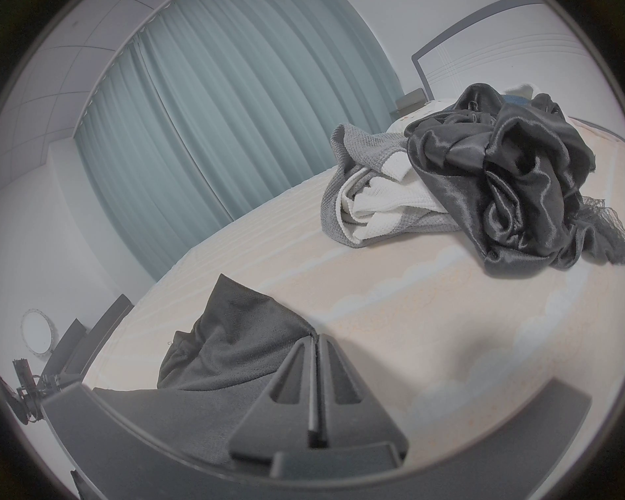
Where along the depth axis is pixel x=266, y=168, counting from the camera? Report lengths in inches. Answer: 48.0
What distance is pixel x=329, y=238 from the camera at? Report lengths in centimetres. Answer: 21.6
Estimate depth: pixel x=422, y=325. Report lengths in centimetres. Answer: 8.0
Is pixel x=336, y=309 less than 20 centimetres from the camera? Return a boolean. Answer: True
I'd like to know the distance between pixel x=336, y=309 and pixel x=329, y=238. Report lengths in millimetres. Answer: 111
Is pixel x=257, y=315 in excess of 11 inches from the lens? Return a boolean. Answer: False
